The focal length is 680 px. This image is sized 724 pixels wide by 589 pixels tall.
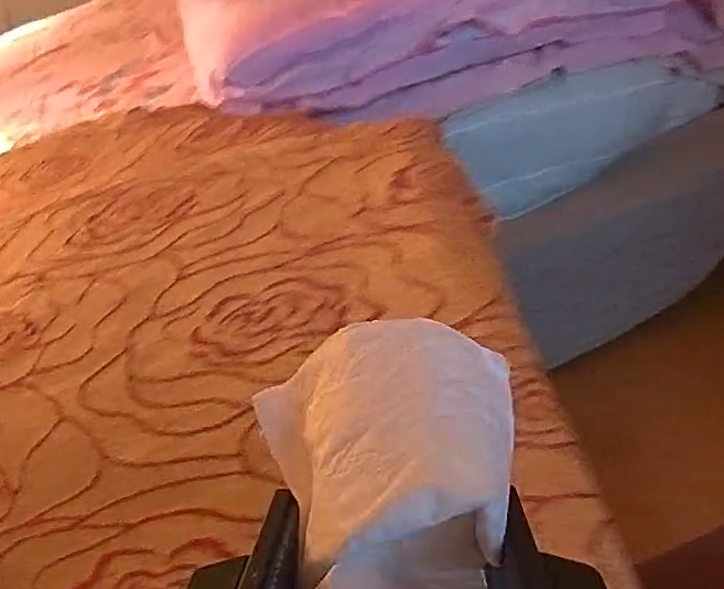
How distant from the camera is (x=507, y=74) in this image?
0.875 m

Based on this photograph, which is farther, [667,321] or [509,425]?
[667,321]

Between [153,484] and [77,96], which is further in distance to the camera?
[77,96]

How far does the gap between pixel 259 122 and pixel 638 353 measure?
782mm

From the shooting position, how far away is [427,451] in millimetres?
101

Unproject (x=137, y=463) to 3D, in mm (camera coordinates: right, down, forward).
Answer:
(-83, 61, 234)

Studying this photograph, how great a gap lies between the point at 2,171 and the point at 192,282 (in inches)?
13.77

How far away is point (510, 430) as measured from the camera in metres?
0.110

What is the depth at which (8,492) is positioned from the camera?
0.229 metres

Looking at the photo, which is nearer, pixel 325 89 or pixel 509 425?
pixel 509 425

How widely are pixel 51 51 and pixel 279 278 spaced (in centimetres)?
162.6

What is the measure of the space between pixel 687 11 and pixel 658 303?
0.489m

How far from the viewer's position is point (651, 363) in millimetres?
1021

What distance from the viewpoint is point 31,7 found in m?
3.223

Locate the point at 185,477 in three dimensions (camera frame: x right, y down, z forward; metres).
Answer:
(-0.062, 0.063, 0.226)

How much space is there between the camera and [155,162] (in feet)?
1.622

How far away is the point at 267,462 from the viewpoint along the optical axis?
0.743 ft
